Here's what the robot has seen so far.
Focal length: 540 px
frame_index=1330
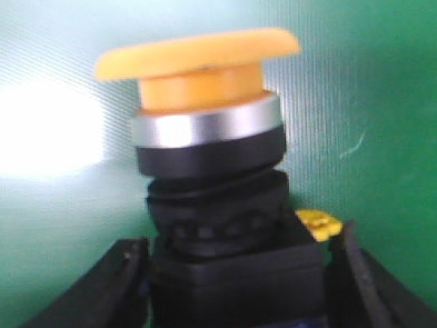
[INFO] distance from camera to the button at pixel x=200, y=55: 10.0 cm
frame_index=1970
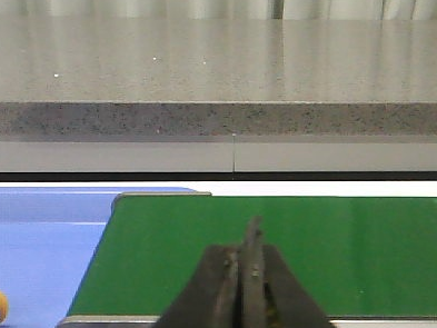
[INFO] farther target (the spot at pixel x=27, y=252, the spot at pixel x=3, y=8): the spot at pixel x=3, y=8
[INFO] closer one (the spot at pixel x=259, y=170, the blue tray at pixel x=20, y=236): the blue tray at pixel x=20, y=236
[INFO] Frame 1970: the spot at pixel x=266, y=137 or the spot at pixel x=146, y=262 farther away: the spot at pixel x=266, y=137
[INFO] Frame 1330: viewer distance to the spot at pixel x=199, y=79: 10.2 cm
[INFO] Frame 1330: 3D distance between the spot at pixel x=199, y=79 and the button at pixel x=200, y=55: 0.5 cm
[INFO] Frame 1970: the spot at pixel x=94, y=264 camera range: 36.0 cm
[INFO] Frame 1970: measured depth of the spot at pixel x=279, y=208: 42.3 cm
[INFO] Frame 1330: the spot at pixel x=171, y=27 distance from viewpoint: 13.7 cm
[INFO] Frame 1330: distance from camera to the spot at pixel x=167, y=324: 10.8 cm
